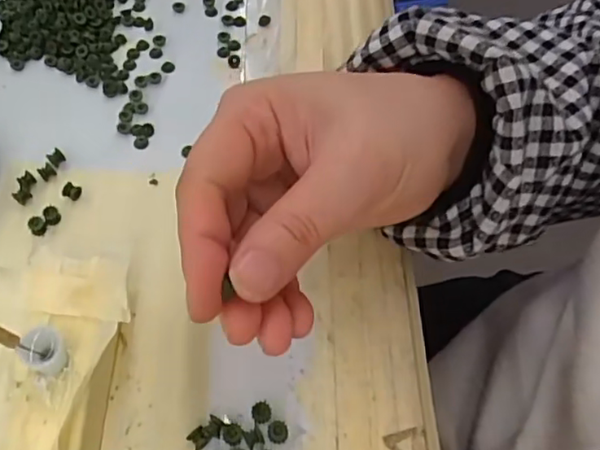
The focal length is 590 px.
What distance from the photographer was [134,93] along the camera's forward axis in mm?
297

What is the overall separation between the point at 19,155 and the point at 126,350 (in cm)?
11.5

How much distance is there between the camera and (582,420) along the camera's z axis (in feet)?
0.820

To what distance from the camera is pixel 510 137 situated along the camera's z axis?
8.67 inches

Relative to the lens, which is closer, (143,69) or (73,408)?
(73,408)

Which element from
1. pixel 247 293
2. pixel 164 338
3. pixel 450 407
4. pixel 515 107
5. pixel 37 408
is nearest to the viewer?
pixel 247 293

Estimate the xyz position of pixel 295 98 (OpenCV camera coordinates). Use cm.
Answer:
(-0.2, -4.3, 20.3)

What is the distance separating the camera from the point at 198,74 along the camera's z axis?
0.312m

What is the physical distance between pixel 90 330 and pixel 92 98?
141mm

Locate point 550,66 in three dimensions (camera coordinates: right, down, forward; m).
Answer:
(0.104, -0.068, 0.266)

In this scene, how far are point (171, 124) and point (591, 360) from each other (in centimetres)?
21.0

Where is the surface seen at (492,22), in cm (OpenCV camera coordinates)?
(8.5, -9.2, 27.9)

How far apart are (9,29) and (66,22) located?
0.034 m

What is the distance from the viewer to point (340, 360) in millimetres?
247

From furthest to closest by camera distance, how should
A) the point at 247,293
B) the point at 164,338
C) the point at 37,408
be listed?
the point at 164,338
the point at 37,408
the point at 247,293

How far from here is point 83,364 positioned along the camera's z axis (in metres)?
0.203

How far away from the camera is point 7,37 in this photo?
0.996 feet

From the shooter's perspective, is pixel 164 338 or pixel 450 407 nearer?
pixel 164 338

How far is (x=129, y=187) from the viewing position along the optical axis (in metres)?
0.274

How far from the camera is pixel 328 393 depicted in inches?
9.45

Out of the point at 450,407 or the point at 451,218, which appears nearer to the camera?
the point at 451,218

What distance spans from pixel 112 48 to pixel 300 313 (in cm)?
20.0

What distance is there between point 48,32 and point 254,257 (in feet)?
0.696
